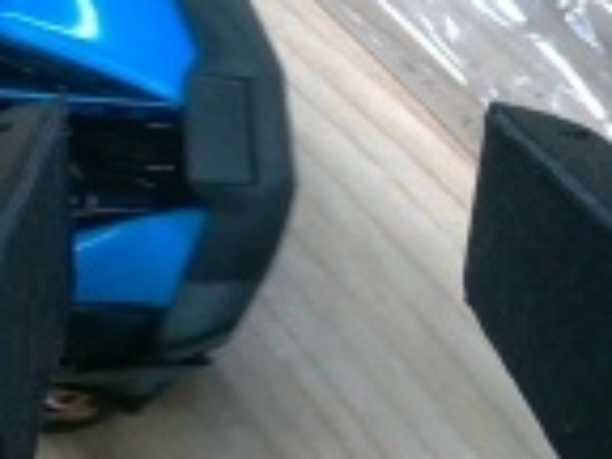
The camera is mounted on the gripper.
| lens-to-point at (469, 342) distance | 6 inches. |
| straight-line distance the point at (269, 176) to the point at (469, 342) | 2 inches. |
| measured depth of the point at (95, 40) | 5 inches. |
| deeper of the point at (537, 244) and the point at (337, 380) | The point at (337, 380). |
